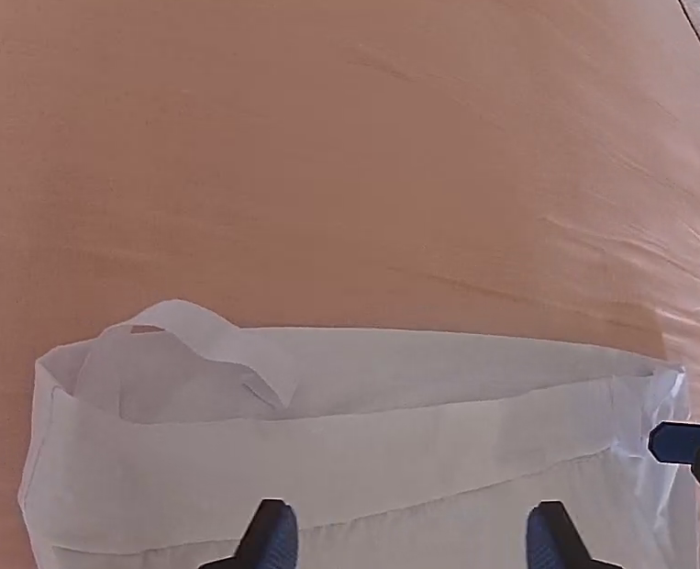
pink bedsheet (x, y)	(197,87)
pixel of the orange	no orange visible
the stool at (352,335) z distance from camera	stool not visible
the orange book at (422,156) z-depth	orange book not found
